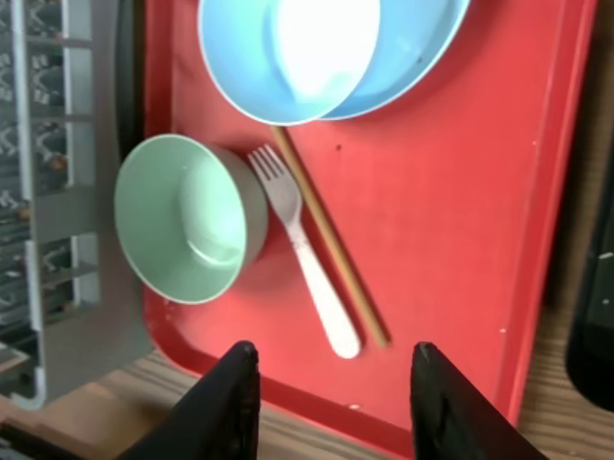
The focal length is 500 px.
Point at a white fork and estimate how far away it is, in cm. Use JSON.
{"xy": [274, 176], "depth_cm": 35.4}
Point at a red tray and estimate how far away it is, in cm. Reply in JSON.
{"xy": [436, 173], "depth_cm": 30.8}
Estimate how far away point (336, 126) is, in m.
0.33
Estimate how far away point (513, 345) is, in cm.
29.5
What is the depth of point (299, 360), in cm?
37.4
